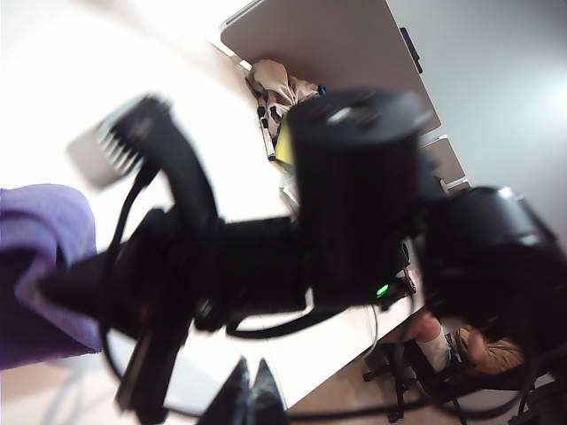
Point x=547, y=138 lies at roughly 299.3 centimeters from the camera.
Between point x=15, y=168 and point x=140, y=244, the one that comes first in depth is point x=140, y=244.
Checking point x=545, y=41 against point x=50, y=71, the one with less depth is point x=50, y=71.
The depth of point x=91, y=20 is 54.4 centimeters.
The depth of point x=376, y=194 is 16.5 centimeters.
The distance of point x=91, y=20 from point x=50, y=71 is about 14.2 centimeters.
